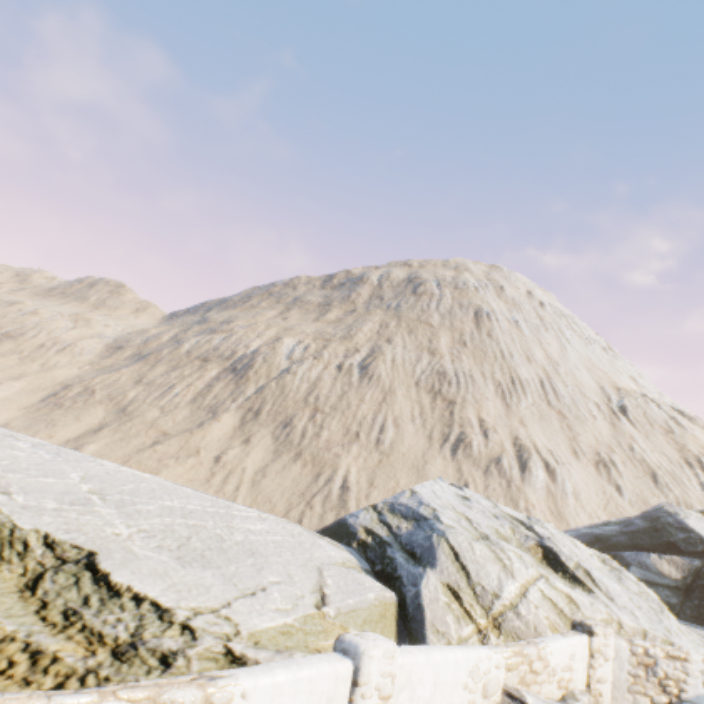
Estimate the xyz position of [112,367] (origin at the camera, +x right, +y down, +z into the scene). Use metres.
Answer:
(-27.86, 2.11, 67.52)

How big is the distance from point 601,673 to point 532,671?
2.37 metres

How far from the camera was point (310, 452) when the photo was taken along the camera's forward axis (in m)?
45.6

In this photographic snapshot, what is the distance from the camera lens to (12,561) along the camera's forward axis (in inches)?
349

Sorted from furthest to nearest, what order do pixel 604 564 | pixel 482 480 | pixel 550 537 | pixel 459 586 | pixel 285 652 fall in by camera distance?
pixel 482 480, pixel 604 564, pixel 550 537, pixel 459 586, pixel 285 652

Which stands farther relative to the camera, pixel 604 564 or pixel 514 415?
pixel 514 415

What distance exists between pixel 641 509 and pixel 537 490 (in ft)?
32.2

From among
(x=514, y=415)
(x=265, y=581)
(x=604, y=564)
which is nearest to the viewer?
(x=265, y=581)

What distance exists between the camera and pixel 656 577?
21550mm

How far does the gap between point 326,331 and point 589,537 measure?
156 ft

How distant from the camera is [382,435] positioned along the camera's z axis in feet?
156

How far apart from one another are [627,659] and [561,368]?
192ft

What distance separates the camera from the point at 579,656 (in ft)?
33.2

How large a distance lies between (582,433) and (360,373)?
24150mm

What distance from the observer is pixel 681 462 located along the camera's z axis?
50.2 meters

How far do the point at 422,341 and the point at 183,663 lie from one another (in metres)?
58.1

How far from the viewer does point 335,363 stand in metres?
59.7

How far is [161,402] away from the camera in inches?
2164

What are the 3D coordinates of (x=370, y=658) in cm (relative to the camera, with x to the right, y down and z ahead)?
(27, 404, 683)

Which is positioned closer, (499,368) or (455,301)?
(499,368)

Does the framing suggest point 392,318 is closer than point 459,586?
No

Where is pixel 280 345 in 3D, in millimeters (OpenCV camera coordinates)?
(-7937, -526, 63832)

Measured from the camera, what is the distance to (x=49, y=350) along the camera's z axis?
7152 centimetres
